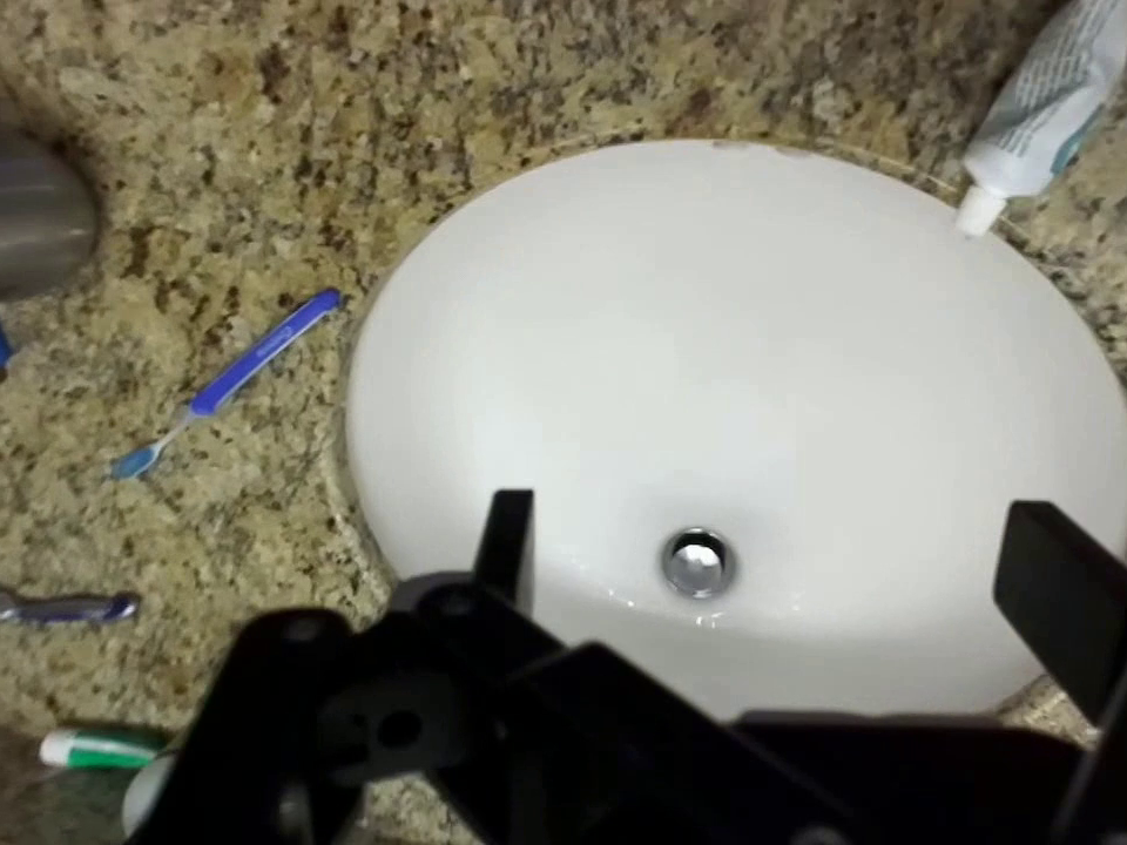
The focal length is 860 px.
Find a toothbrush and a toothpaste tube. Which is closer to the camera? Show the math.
Toothbrush: pixel (258, 358), depth ≈ 46.6 cm
Toothpaste tube: pixel (1052, 105), depth ≈ 32.4 cm
Compare the depths: 32.4 < 46.6
Closer: toothpaste tube
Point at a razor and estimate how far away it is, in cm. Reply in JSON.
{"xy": [48, 608], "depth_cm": 56.3}
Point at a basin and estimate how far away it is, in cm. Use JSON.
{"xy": [735, 328], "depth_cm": 44.1}
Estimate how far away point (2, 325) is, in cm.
50.9
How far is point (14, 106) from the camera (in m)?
0.465
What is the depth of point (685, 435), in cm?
48.3
